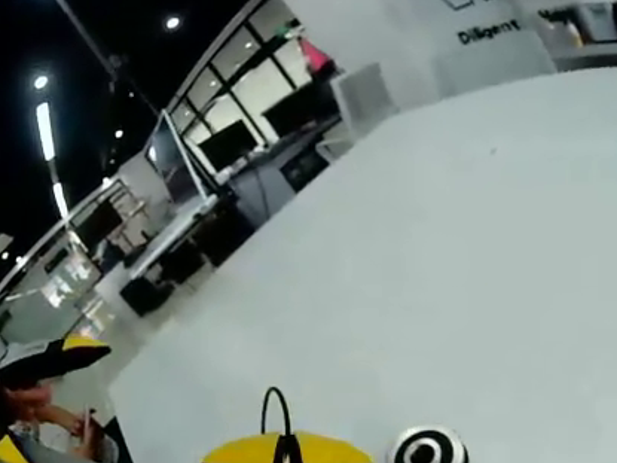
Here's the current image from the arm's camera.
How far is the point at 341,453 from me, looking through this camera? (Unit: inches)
I'd estimate 3.0 inches.
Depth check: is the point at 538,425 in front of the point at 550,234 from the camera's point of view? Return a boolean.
true
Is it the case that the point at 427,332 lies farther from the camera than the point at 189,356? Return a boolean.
false
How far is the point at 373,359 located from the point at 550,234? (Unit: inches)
I get 7.5 inches.
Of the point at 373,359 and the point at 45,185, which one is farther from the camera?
The more distant is the point at 45,185.
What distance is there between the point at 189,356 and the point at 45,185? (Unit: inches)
They're about 195.0 inches apart.
